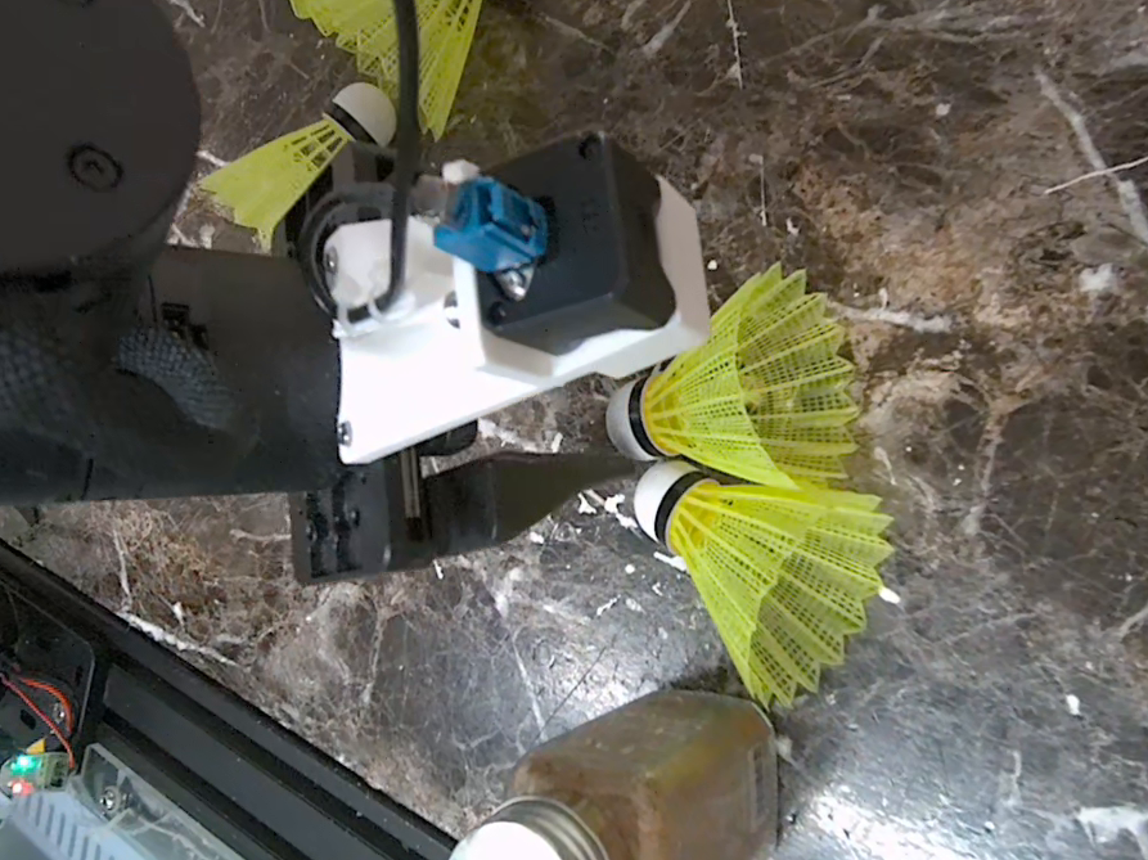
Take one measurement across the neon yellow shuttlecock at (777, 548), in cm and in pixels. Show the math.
Physical size ≈ 5.5 cm
Endpoints: (702, 598), (861, 493)
Size in the image = sqrt((861 - 702)^2 + (598 - 493)^2) = 191 px
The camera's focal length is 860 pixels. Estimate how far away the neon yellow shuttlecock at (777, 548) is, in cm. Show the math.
Distance from the camera = focal length * physical size / size in the image = 860 * 5.5 / 191 = 24.8 cm
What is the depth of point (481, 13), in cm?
35.9
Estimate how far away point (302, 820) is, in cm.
38.2
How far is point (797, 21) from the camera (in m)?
0.295
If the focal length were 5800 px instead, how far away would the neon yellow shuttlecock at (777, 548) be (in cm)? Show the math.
Distance from the camera = focal length * physical size / size in the image = 5800 * 5.5 / 191 = 167.0 cm
